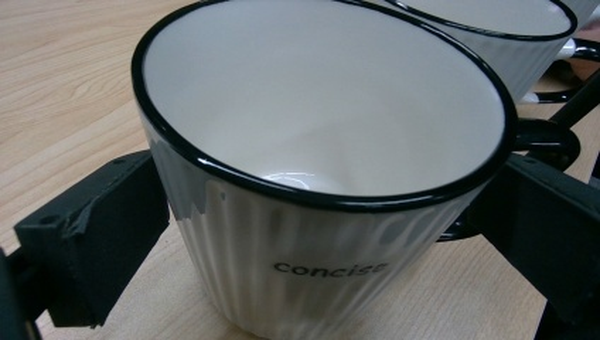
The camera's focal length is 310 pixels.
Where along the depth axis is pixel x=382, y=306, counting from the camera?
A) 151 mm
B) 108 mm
A) 151 mm
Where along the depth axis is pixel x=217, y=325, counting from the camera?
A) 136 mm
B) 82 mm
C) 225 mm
A) 136 mm
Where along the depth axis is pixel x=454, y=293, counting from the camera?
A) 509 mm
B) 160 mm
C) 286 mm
B) 160 mm
